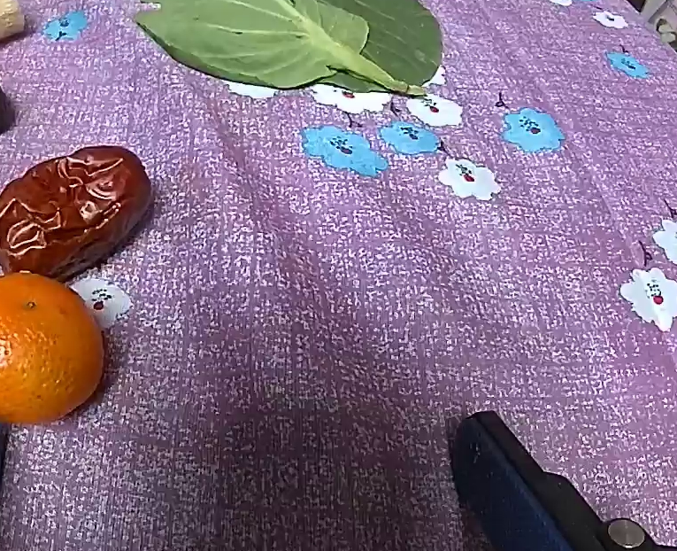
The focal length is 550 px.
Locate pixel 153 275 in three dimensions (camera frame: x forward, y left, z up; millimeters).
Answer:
(131, 46, 0)

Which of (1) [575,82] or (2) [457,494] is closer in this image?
(2) [457,494]

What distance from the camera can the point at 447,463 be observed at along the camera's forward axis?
11.6 centimetres

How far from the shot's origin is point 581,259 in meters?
0.159

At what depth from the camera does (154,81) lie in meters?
0.166

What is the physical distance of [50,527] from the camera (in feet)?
0.303

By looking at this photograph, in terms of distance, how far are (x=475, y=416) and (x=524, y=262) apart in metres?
0.060

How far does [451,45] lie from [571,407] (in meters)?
0.159

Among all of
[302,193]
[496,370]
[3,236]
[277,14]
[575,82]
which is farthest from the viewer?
[575,82]

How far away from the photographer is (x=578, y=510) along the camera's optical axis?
0.079 meters

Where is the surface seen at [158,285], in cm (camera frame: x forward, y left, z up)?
(13.0, 4.4, -0.3)

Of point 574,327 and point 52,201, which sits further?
point 574,327

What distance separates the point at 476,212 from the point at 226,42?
106 mm

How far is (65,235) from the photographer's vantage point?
11.4 centimetres

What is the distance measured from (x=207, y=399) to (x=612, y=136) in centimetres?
18.7

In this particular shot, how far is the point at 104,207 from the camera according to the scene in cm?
11.9

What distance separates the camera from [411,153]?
17.2 cm

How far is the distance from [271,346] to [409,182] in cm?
7.0

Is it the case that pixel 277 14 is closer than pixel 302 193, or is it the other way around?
pixel 302 193

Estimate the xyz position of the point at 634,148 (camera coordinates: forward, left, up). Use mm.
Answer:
(198, -126, 50)

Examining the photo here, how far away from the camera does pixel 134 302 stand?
12.6 centimetres

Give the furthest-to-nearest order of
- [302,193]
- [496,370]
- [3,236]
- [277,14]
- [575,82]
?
[575,82] → [277,14] → [302,193] → [496,370] → [3,236]

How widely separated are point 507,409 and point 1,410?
0.372 feet
